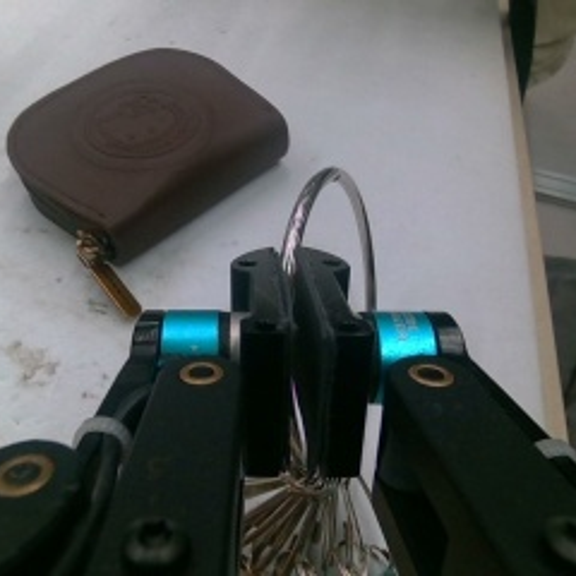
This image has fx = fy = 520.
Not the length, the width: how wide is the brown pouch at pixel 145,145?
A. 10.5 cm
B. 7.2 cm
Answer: A.
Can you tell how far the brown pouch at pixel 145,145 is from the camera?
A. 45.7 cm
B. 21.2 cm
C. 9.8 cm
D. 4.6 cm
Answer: B.
